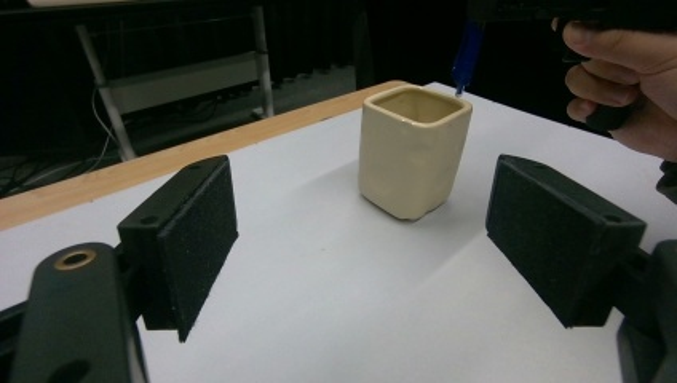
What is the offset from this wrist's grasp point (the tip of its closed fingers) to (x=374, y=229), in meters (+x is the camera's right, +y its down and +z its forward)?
(0.030, 0.041, 0.234)

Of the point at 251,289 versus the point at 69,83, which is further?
the point at 69,83

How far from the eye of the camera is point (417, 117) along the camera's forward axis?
369mm

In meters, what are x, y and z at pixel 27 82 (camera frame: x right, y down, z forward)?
(-1.211, -0.429, 1.342)

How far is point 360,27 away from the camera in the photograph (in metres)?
1.516

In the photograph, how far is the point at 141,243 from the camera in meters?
0.067

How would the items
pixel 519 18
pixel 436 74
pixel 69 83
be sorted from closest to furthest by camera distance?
pixel 519 18, pixel 436 74, pixel 69 83

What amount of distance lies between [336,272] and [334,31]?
2.534 meters

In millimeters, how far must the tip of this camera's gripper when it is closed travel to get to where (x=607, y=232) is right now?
65

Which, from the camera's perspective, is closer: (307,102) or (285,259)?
(285,259)

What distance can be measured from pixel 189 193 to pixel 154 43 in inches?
81.47

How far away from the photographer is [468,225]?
0.345 metres

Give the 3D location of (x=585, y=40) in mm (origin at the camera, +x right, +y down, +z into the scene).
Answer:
(157, -96, 218)

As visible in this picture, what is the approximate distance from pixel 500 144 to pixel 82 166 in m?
1.828

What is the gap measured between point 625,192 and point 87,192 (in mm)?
625

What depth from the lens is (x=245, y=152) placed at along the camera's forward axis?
464mm

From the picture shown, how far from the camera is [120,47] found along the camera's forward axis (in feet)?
5.503

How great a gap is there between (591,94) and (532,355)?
193 millimetres

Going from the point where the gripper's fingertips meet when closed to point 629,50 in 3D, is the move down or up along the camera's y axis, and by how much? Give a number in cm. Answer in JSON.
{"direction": "up", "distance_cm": 8.3}

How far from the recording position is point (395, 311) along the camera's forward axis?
26.5 centimetres

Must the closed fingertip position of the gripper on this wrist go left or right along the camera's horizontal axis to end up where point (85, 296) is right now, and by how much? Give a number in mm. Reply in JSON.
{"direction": "left", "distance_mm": 45}

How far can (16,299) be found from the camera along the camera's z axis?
0.892ft

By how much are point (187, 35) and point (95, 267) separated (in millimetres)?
2151

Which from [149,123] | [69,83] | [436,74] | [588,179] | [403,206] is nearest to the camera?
[403,206]

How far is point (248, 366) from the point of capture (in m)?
0.230

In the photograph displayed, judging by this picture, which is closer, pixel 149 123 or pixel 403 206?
pixel 403 206

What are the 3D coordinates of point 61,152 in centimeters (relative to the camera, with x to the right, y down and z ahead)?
(-125.5, -18.0, 155.7)
